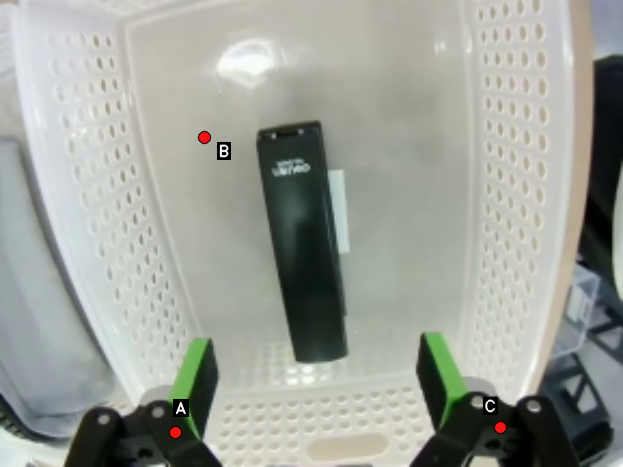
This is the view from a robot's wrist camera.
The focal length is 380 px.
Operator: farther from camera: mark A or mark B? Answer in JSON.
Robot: {"answer": "mark B"}
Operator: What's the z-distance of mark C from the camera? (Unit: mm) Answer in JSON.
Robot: {"answer_mm": 87}
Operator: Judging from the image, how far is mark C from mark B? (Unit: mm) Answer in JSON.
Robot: {"answer_mm": 185}
